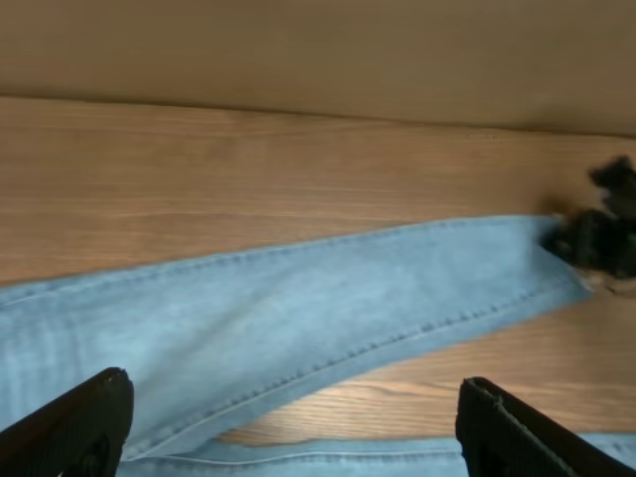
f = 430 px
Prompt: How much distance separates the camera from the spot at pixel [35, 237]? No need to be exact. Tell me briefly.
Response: Depth: 52 cm.

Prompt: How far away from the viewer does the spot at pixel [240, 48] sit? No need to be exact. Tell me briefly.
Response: Its depth is about 49 cm.

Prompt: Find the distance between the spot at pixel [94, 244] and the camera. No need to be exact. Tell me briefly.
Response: 53 cm or so.

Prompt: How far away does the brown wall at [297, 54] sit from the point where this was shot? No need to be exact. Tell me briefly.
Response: 50 cm or so.

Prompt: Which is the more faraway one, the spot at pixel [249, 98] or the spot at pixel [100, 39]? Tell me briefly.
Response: Looks like the spot at pixel [249, 98].

